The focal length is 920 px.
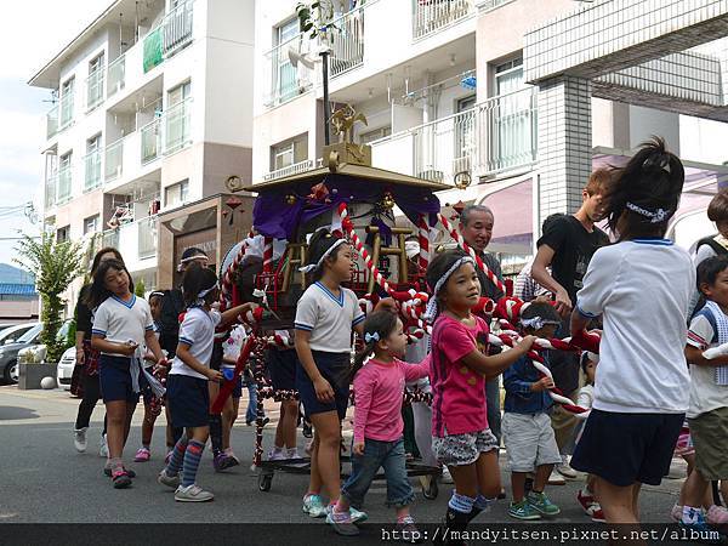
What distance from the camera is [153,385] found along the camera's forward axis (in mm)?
7887

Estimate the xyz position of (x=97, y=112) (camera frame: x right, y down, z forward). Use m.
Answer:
(-9.56, -5.77, 33.06)

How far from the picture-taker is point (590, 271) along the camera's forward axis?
3.82 meters

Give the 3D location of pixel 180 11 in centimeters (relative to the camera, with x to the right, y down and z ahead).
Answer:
(-542, -771, 2716)

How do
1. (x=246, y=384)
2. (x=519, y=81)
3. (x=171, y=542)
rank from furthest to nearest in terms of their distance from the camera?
(x=519, y=81) → (x=246, y=384) → (x=171, y=542)

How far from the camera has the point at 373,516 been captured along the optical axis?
19.7ft

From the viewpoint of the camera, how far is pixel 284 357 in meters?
7.14

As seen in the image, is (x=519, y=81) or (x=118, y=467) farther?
(x=519, y=81)

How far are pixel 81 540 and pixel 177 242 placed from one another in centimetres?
1698

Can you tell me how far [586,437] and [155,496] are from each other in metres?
4.02

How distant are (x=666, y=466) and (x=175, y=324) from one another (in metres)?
6.20

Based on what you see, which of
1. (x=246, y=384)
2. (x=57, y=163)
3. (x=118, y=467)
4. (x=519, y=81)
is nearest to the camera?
(x=118, y=467)

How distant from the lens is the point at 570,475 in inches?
294

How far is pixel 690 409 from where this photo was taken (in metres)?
5.14

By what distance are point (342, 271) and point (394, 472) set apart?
4.40ft

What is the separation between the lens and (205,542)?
5242 millimetres

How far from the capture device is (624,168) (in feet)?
12.9

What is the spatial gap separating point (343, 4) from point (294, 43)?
1482 millimetres

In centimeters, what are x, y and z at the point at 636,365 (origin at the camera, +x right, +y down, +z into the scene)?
(108, 37, 367)

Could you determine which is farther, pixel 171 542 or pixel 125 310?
pixel 125 310

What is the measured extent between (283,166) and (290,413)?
15.7m

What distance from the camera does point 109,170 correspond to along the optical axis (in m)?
31.6

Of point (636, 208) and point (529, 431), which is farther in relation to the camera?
point (529, 431)
